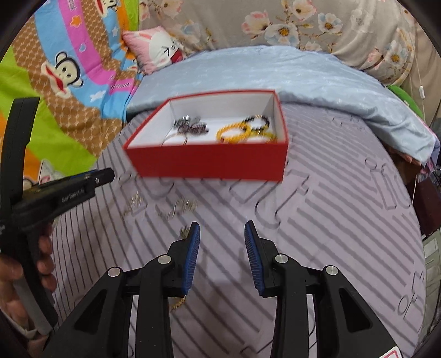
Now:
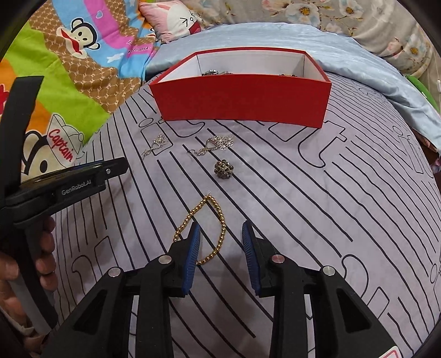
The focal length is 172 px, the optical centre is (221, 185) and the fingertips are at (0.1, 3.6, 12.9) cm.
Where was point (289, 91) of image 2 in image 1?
[250, 154]
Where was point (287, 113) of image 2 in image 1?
[248, 171]
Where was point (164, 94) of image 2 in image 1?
[137, 156]
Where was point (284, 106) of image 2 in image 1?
[243, 167]
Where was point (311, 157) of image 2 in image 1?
[267, 217]
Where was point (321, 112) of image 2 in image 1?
[280, 169]
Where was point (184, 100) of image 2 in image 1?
[155, 162]
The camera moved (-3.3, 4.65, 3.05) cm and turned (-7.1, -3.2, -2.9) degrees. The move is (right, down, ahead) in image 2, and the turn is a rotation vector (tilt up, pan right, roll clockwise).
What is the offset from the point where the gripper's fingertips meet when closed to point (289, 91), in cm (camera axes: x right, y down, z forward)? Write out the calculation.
Match in image 1: (250, 154)
Lens distortion: too large to triangulate
Depth by eye ≈ 15.6 cm
Right of the camera ≈ 7.5 cm
Down from the camera ≈ -10.4 cm
From the fingertips = (right, down, depth) − fingertips = (7.5, -10.4, 15.6) − (0.1, 3.6, 12.9) = (7.4, -14.0, 2.7) cm
Between the fingers? no
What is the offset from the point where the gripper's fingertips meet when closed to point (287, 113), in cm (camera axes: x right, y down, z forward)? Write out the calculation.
Match in image 1: (248, 171)
Lens distortion: too large to triangulate
Depth by eye ≈ 18.3 cm
Right of the camera ≈ 8.0 cm
Down from the camera ≈ -8.7 cm
From the fingertips = (right, down, depth) − fingertips = (8.0, -8.7, 18.3) − (0.1, 3.6, 12.9) = (7.9, -12.3, 5.4) cm
Between the fingers? no
